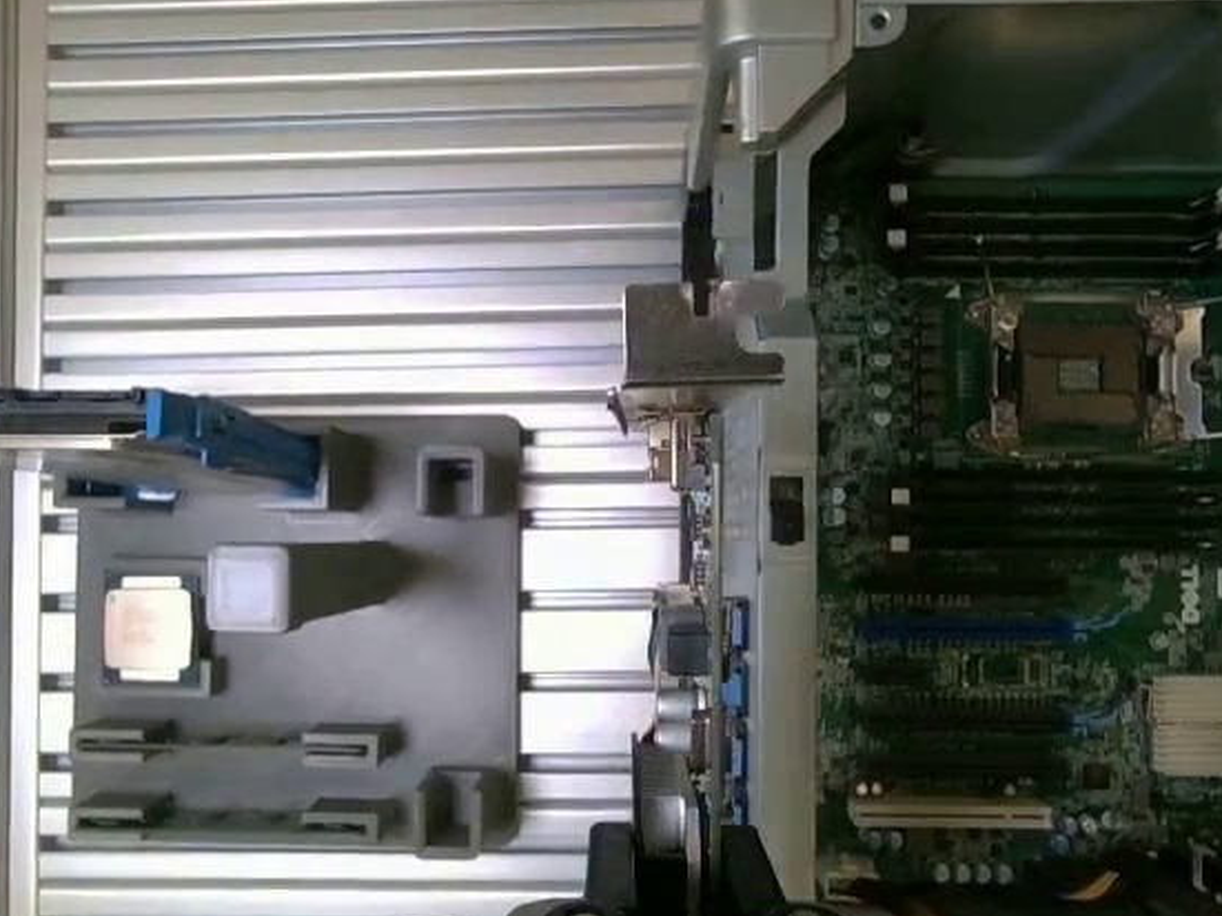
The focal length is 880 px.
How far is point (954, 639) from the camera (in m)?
0.396
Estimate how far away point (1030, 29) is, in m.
0.277
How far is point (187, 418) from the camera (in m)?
0.276
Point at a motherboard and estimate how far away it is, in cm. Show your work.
Pixel: (1067, 367)
Opposite edges: (1064, 180), (1064, 857)
Span in pixels = 857 - 180 = 677 px
True span ≈ 30.7 cm
Distance from the camera = focal length × true span / span in pixels = 880 × 30.7 / 677 = 39.9 cm
